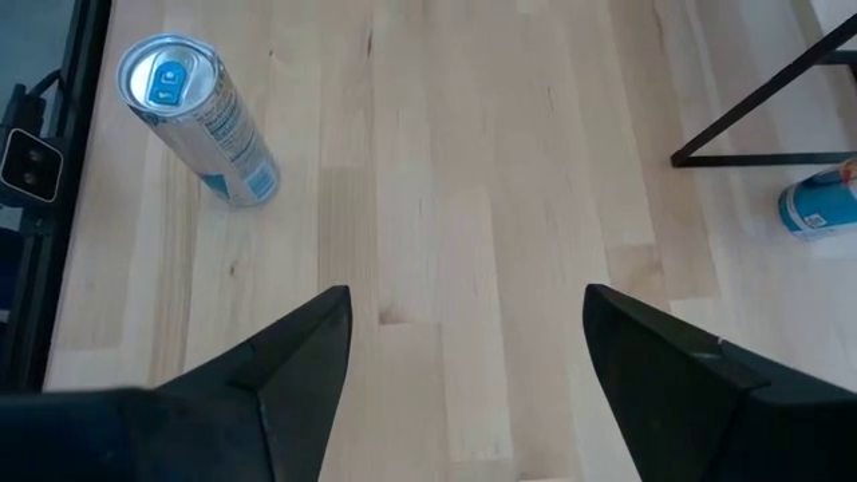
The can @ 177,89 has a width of 0.052 metres.
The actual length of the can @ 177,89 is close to 0.132 metres.
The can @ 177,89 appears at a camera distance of 0.226 metres.
